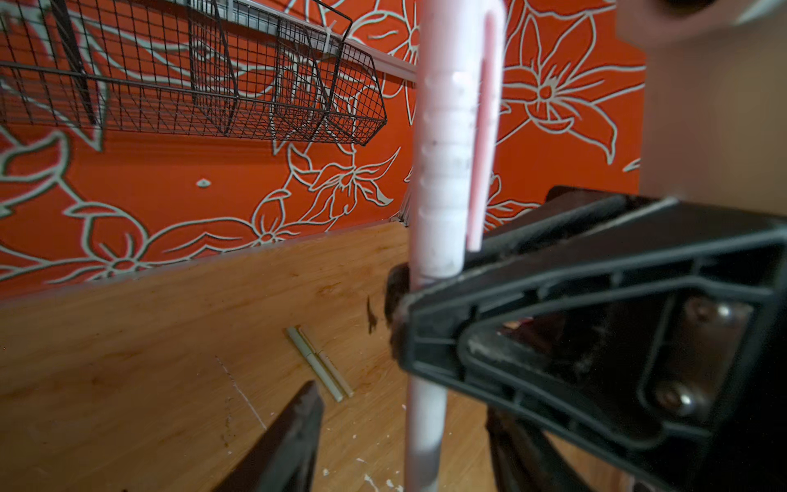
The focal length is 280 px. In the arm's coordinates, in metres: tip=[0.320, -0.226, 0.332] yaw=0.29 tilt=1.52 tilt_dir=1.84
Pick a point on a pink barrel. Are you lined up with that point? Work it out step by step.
Pink barrel: at (424, 421)
Where the gripper would land if lowered straight down: (397, 396)
Error right in the picture ≈ 0.003 m
Error up in the picture ≈ -0.014 m
Picture right, in the arm's axes = (cos(yaw), sin(yaw)) = (cos(0.29), sin(0.29)) = (0.958, 0.286)
Picture up, in the arm's axes = (-sin(yaw), cos(yaw)) = (-0.286, 0.958)
Move = error right × picture right + error up × picture up = 0.003 × (0.958, 0.286) + (-0.014) × (-0.286, 0.958) = (0.007, -0.013) m
New position = tip + move = (0.320, -0.226) + (0.007, -0.013) = (0.327, -0.239) m
Distance to move = √(0.007² + (-0.013)²) = 0.015 m
Lined up (within 0.02 m)? 0.015 < 0.02, so yes
